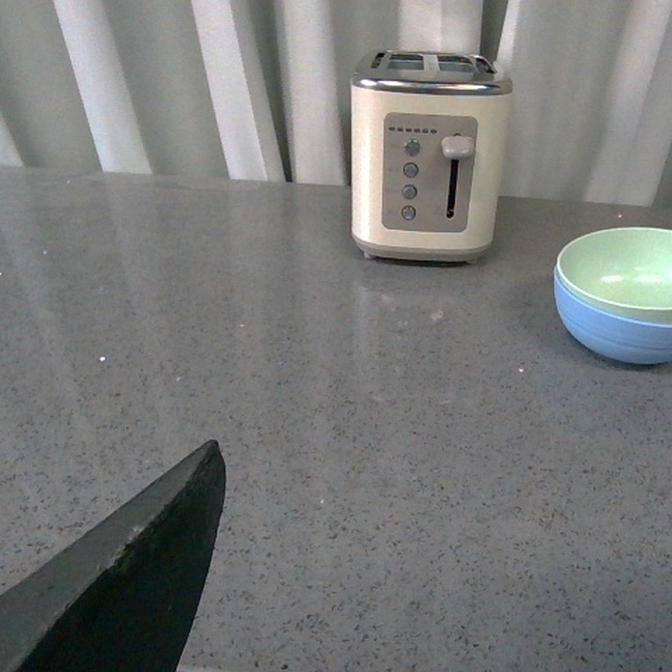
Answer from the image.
Ignoring left-right and up-down, how far ahead of the fingers along the gripper's pointing direction is the blue bowl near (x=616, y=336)? A rough figure will do.
286 mm
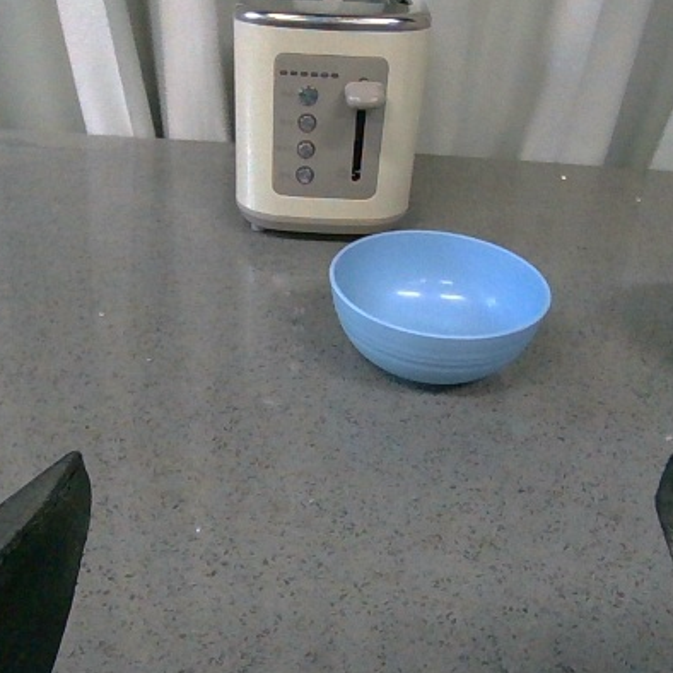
Ignoring left-right and up-down, how far ahead of the fingers along the gripper's pointing direction is the blue bowl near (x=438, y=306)? A rough figure will do.
345 mm
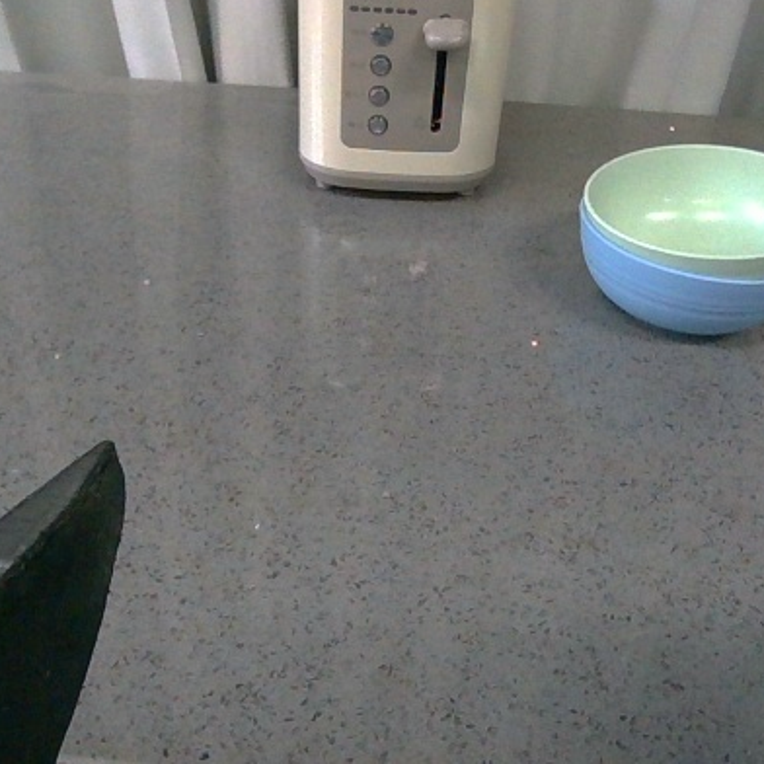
Ignoring left-right and up-down, how far ahead of the fingers along the gripper's pointing direction is the blue bowl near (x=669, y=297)? A rough figure will do.
286 mm
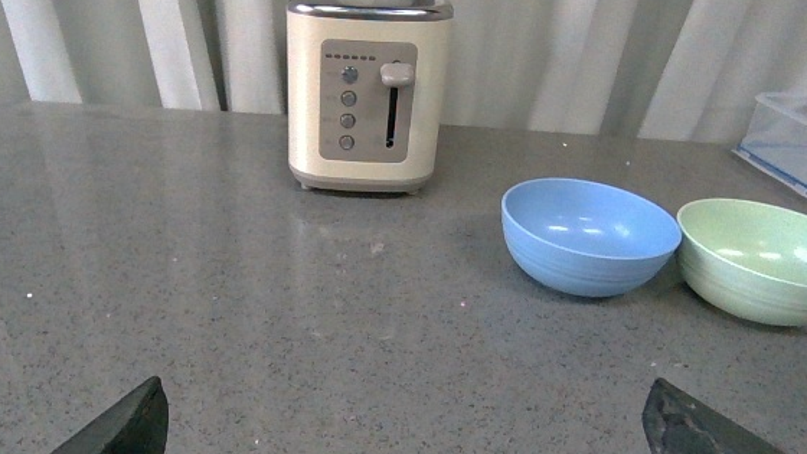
Ignoring left-right and up-down, how far ahead of the fingers along the gripper's pointing direction is the pale mint-green matte bowl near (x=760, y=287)? A rough figure will do.
261 mm
